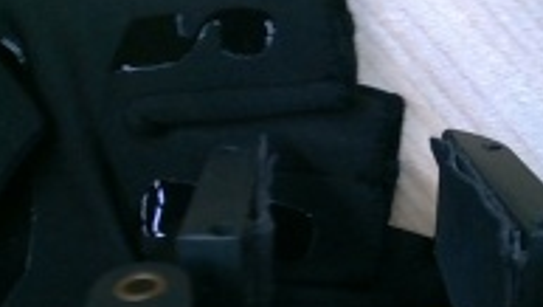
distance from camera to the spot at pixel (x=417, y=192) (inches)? About 3.8 inches.
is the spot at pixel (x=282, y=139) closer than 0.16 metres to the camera Yes.
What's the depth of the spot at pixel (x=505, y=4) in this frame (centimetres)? 11.9 centimetres or so.
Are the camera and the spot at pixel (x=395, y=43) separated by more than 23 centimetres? No.
